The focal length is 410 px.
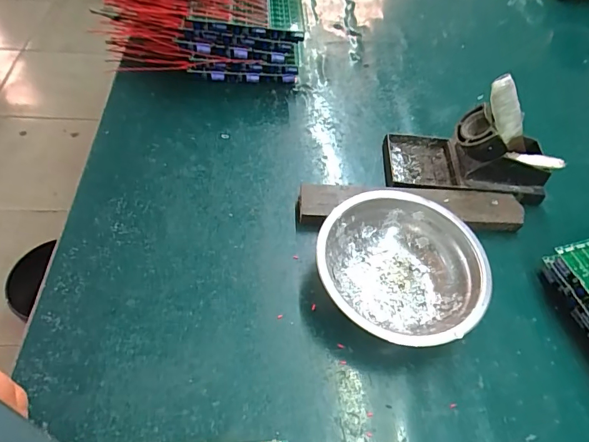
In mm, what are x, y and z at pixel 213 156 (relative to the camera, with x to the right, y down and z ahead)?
(-79, -63, 404)

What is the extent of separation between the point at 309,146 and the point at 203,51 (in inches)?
6.06

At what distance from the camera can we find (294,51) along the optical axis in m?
0.455

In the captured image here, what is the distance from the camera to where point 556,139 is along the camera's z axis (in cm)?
45.1

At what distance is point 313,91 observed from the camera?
18.96 inches

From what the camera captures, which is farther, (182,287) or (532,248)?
(532,248)

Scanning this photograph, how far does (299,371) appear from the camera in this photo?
0.294 m

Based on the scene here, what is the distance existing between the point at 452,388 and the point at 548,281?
0.132 meters

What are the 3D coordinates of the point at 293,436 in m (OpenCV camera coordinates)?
(-0.001, 0.140, 0.269)

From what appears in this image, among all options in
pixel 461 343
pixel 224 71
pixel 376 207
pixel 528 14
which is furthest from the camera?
pixel 528 14

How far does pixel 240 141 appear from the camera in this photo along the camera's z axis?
16.58 inches

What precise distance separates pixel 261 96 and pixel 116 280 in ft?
0.834

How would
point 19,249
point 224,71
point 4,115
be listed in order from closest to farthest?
point 224,71
point 19,249
point 4,115

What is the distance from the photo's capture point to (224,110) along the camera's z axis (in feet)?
1.457

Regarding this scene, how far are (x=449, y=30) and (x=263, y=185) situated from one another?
401mm

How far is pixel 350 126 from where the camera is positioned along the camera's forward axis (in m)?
0.449

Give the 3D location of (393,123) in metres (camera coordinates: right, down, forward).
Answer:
(0.110, -0.109, 0.460)

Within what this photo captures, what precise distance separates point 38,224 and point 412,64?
1.062 metres

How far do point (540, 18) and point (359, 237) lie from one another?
0.597m

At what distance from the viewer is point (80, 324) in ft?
0.979

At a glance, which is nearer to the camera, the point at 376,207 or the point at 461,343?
the point at 461,343

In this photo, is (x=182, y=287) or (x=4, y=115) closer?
(x=182, y=287)

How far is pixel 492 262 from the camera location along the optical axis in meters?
0.357
